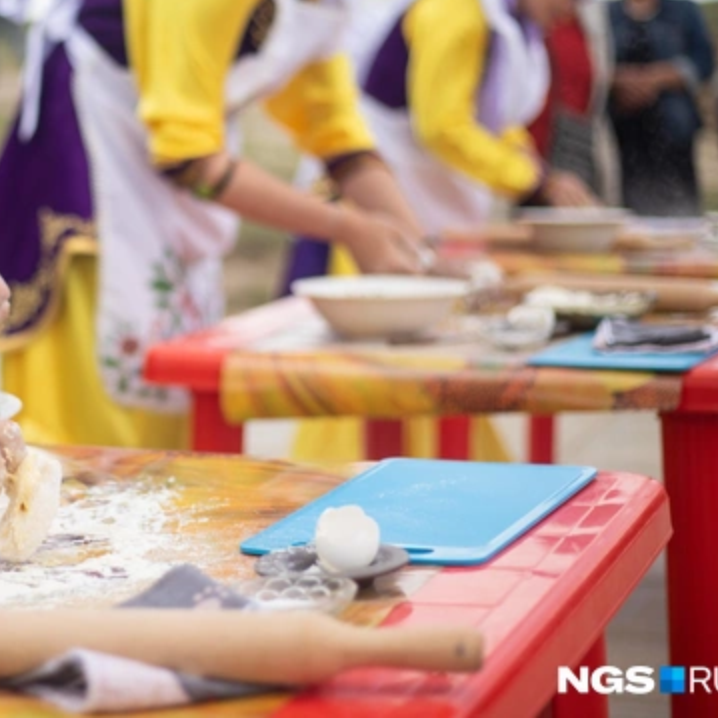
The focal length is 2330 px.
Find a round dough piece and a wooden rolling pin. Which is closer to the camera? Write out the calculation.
Round dough piece: at (29, 507), depth ≈ 160.2 cm
Wooden rolling pin: at (95, 631), depth ≈ 135.6 cm
Compare the depths: 135.6 < 160.2
Closer to the camera: wooden rolling pin
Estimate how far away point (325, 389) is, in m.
2.22
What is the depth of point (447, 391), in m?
2.19
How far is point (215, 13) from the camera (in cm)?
257.3
